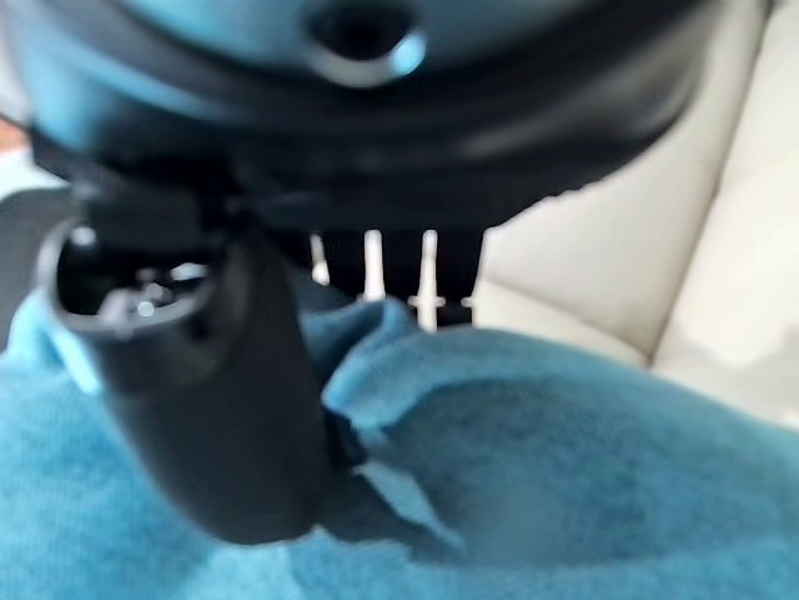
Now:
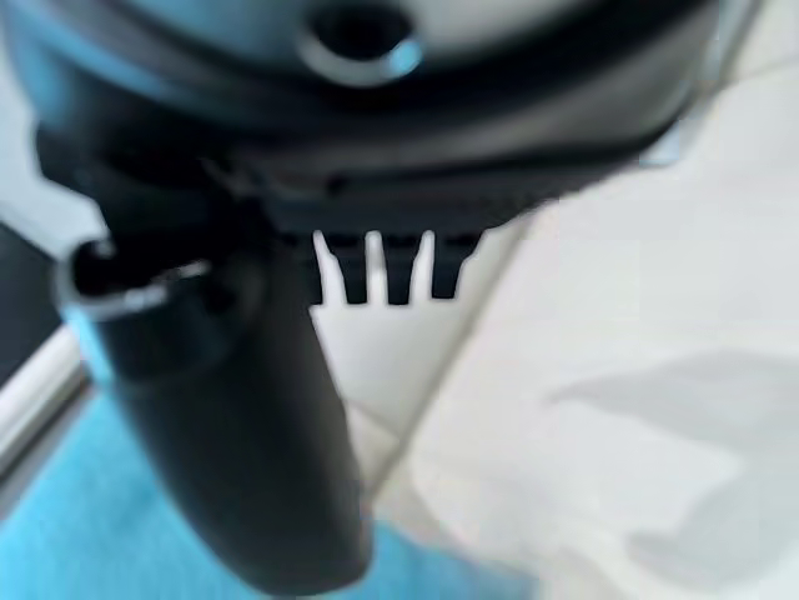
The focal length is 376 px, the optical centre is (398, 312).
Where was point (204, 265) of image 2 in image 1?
on the gripper
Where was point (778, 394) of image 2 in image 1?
out of view
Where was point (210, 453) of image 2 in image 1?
on the gripper
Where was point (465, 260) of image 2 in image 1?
moved
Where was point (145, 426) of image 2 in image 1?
on the gripper
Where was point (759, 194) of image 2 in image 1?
out of view
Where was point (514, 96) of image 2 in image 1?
on the gripper
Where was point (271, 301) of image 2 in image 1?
on the gripper
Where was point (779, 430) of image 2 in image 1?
out of view
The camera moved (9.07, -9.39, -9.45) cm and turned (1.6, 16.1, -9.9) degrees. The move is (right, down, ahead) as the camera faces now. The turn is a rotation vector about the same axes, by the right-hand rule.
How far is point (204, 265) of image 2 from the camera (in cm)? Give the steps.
In image 1: it moves with the camera, so can't triangulate
Depth by eye ≈ 6.4 cm
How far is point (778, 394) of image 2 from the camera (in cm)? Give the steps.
In image 1: out of view, so can't triangulate
Depth by eye ≈ 23.3 cm
